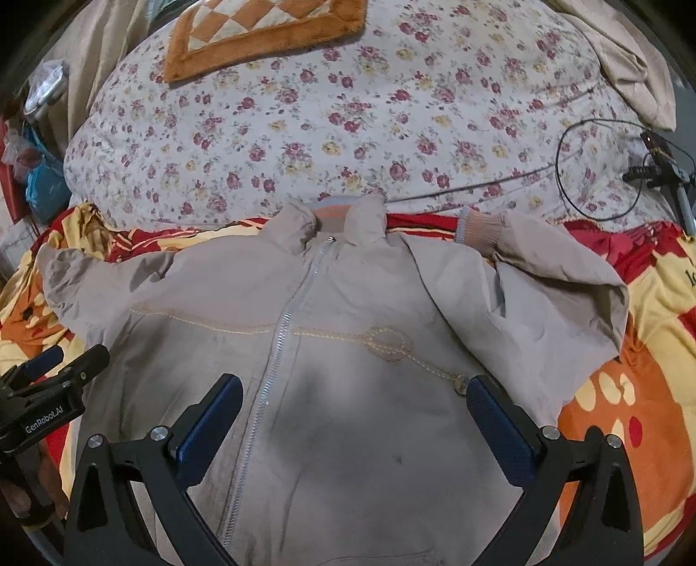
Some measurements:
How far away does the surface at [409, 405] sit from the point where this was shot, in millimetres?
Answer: 163mm.
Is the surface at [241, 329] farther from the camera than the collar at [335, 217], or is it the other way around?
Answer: The collar at [335, 217].
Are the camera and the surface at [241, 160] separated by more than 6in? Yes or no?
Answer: Yes.
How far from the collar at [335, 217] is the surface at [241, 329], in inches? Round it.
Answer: 8in.
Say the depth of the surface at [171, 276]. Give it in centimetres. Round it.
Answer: 26cm.
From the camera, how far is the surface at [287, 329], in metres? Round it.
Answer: 0.21m.
